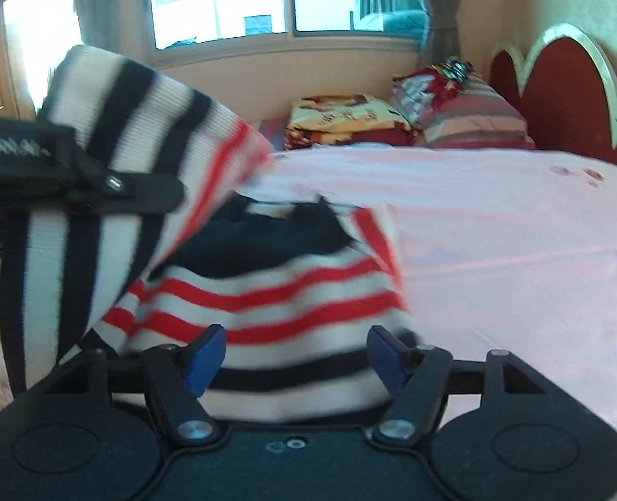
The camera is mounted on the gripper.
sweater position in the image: (283, 307)
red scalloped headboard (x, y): (573, 91)
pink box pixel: not in the image
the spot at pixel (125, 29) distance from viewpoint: 143.7 cm
